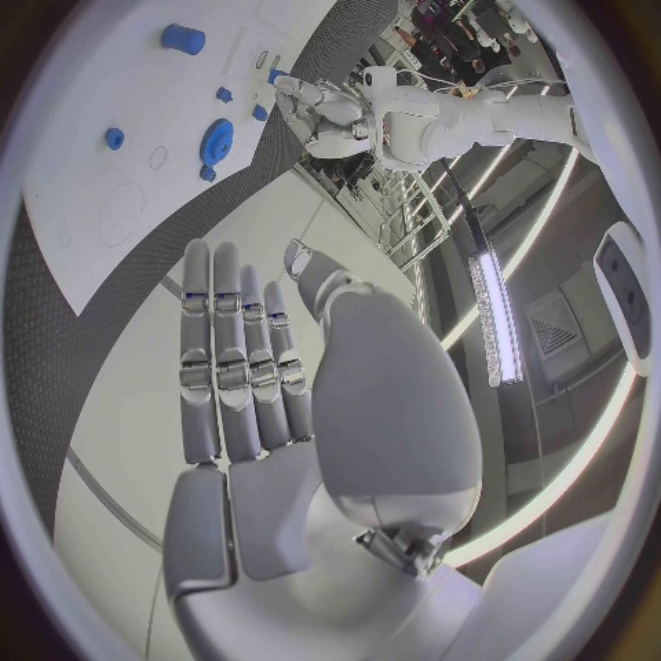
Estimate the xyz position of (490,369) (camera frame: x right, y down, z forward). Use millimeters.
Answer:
(511, 94, 430)

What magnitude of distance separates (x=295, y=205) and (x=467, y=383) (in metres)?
2.377

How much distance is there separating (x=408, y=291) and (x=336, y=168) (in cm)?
118.2

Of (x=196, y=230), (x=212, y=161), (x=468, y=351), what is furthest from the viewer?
(x=468, y=351)

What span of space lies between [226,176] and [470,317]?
166.5 centimetres

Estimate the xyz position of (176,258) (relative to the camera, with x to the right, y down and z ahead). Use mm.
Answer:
(-296, -118, 295)

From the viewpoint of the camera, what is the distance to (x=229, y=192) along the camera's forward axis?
34.8 centimetres

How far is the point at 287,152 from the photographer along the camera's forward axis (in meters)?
0.490

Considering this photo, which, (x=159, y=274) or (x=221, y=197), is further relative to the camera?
(x=221, y=197)

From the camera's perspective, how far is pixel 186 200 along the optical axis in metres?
0.222

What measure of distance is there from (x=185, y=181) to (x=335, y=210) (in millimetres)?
1219

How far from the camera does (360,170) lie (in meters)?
1.570

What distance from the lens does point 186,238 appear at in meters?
0.294

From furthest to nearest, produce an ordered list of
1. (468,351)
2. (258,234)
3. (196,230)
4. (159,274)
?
(468,351), (258,234), (196,230), (159,274)

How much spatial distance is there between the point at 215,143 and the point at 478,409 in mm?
2591

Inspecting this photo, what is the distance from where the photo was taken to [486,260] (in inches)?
18.75

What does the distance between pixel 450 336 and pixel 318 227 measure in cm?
125.7

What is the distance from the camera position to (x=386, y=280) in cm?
134.2

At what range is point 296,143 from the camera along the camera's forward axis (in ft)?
1.660

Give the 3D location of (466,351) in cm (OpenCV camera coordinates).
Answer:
(182.4, 21.1, 197.4)

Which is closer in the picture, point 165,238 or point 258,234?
point 165,238

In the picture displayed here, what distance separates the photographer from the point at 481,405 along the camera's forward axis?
5.289 feet
